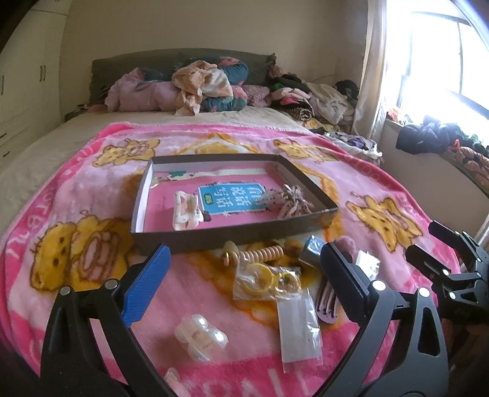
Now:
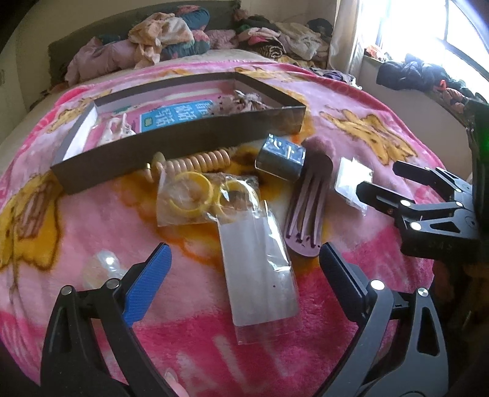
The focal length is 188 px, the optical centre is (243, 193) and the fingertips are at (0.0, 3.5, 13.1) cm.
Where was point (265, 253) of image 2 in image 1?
[306, 321]
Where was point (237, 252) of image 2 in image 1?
[288, 320]
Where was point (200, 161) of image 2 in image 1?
[263, 254]
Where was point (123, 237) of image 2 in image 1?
[203, 303]
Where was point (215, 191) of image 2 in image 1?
[275, 280]
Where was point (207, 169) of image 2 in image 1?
[267, 259]
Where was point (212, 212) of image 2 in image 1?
[273, 293]
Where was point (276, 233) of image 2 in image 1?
[312, 310]
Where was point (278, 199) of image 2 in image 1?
[313, 283]
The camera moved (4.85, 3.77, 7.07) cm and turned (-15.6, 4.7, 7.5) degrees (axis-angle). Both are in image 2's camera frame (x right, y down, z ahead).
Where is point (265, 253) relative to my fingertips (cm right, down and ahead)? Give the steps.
Same point in image 1: (306, 321)
Lens distortion: too large to triangulate
Depth ≈ 11.2 cm
Right of the camera ≈ 1.4 cm
Down from the camera ≈ 3.7 cm
Offset = (right, down, depth) − fingertips = (1.4, 3.7, 11.2) − (0.0, 3.5, 13.1) = (1.4, 0.2, -1.9) cm
Between the fingers? yes
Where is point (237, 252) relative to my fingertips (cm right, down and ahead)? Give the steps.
Same point in image 1: (288, 320)
Lens distortion: too large to triangulate
Depth ≈ 11.5 cm
Right of the camera = (x − centre x) × depth ÷ focal length = (237 − 243) × 11.5 ÷ 188 = -0.4 cm
Down from the camera = (y − centre y) × depth ÷ focal length = (252 − 193) × 11.5 ÷ 188 = 3.6 cm
Offset = (right, down, depth) − fingertips = (-0.4, 3.6, 11.5) − (0.0, 3.5, 13.1) = (-0.4, 0.1, -1.6) cm
Between the fingers? yes
